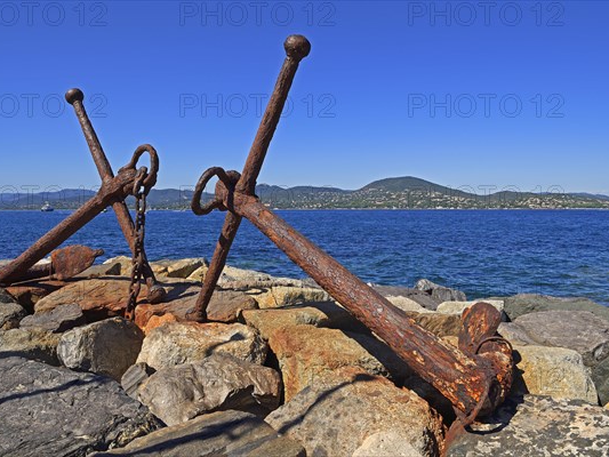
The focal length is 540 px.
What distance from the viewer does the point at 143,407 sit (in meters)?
2.88

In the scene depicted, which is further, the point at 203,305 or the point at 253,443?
the point at 203,305

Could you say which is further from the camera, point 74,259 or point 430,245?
point 430,245

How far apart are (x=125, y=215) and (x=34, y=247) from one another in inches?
35.0

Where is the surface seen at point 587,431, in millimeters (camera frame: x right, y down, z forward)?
(1415, 1013, 2711)

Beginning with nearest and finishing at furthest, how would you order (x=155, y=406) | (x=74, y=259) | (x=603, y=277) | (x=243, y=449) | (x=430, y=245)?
(x=243, y=449), (x=155, y=406), (x=74, y=259), (x=603, y=277), (x=430, y=245)

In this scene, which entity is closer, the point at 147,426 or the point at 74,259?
the point at 147,426

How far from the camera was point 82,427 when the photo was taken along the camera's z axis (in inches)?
104

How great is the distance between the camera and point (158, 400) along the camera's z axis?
119 inches

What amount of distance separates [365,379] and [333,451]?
0.61 metres

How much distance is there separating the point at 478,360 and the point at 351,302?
747 millimetres

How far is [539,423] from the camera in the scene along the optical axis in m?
2.83

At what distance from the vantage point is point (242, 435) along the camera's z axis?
2.63 meters

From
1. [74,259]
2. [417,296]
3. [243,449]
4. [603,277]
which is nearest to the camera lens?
[243,449]

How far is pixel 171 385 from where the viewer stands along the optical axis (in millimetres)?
3085

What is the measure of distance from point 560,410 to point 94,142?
4.40 metres

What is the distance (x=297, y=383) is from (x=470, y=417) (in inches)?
47.0

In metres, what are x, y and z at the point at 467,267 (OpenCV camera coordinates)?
(6.54, 1.58, 21.64)

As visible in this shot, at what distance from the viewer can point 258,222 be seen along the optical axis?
3597mm

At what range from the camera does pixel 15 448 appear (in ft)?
7.97

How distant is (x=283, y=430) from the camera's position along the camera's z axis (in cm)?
291

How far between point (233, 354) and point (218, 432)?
40.1 inches

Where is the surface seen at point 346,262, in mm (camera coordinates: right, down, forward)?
(1817, 1454, 23130)
